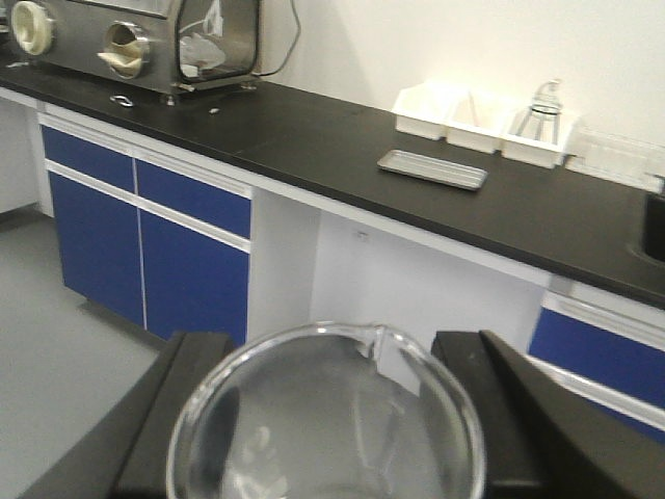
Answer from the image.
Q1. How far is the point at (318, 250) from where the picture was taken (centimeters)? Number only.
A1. 159.1

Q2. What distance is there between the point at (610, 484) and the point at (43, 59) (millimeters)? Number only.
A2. 1926

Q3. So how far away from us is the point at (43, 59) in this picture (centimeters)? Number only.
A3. 163.5

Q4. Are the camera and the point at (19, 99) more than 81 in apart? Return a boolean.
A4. False

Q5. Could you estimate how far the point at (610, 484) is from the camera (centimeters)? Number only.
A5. 6.6

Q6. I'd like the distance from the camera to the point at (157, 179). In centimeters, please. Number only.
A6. 135.0

